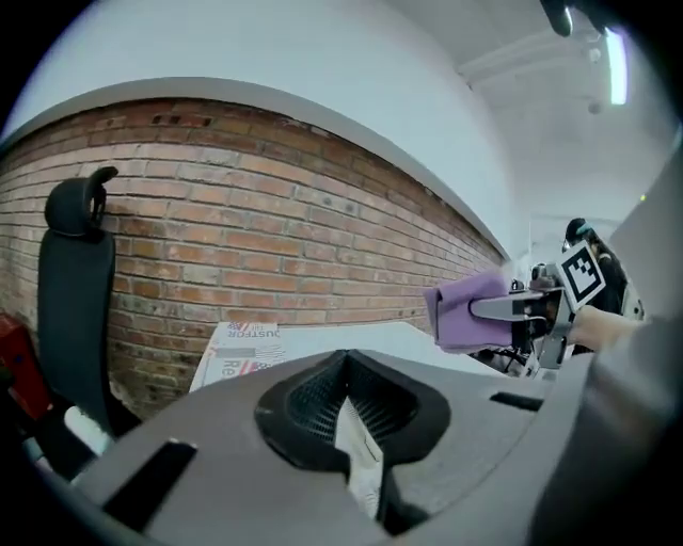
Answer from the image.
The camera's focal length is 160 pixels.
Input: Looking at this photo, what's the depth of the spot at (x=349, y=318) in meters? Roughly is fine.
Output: 0.65
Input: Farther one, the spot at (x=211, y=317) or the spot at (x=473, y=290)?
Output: spot at (x=211, y=317)
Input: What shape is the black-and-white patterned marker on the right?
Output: Square
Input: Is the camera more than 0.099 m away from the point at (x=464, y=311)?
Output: Yes.
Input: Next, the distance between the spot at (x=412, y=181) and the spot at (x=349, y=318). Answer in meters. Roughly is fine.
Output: 0.70
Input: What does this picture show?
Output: A fisheye view from a gripper shows a white table by a brick wall, with a black chair on the left and another gripper holding a purple item on the right.
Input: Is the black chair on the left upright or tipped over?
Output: Upright
